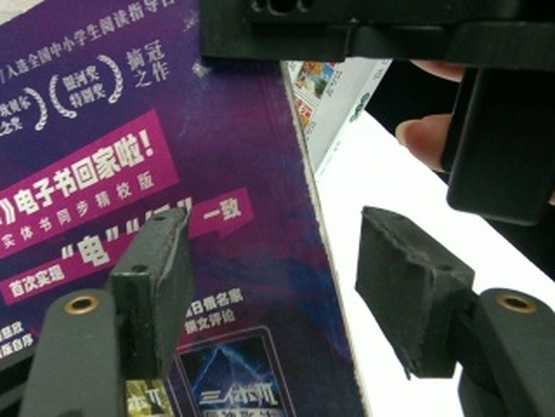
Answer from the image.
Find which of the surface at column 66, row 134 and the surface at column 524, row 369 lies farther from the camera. The surface at column 66, row 134.
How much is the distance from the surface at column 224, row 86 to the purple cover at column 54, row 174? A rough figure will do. 7 centimeters.
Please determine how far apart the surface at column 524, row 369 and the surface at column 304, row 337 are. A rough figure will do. 5 centimeters.
